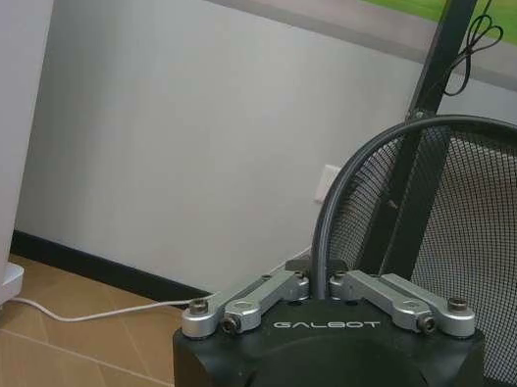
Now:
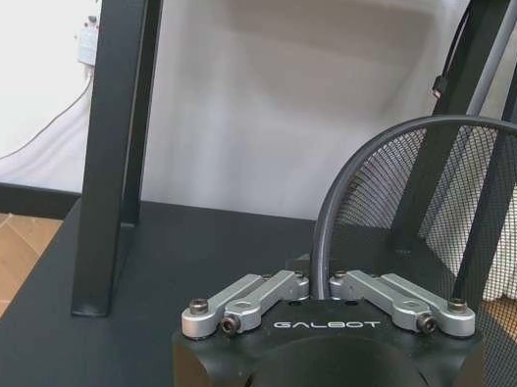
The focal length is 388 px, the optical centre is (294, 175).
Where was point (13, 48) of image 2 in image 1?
[271, 205]
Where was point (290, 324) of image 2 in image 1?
moved
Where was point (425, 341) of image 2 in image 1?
on the gripper
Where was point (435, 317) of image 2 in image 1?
on the gripper
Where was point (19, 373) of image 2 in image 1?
out of view
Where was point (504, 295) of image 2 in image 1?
out of view
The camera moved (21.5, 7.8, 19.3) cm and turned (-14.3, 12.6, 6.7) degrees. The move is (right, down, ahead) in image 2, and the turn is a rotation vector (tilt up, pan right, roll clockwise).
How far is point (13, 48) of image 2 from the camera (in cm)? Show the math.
Same point in image 1: (271, 205)
Lens distortion: small
Corrected for the turn = (271, 205) rotated by (14.3, -12.6, -6.7) degrees = (180, 114)
Shift in x = 180 - 13 = 167 px
Pixels from centre = 180 - 294 = -114 px
Depth = (focal length * move right - pixels from centre * move ahead) / shift = (388 * 21.5 - (-114) * 19.3) / 167 = (8342 - (-2200.2)) / 167 = 10542.2 / 167 = 63.1 cm
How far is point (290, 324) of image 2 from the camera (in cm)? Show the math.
Same point in image 1: it moved, so can't triangulate
Estimated depth ≈ 15.6 cm
